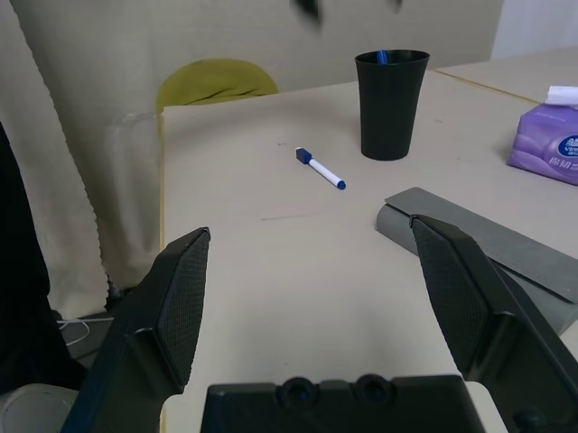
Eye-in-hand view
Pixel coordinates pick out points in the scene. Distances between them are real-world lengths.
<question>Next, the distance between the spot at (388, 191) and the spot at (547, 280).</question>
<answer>Somewhere around 16.8cm.</answer>
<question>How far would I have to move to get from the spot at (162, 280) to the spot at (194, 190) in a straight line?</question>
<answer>It comes to 31.6cm.</answer>
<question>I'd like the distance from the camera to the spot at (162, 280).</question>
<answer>Somewhere near 9.5cm.</answer>
